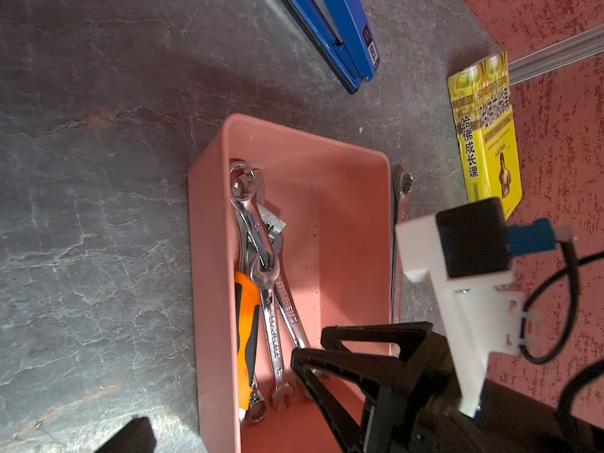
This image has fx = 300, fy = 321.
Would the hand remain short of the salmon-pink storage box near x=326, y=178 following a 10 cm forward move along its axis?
Yep

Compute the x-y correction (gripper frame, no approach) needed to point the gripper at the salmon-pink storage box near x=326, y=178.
Right by 3.1 cm, up by 2.3 cm

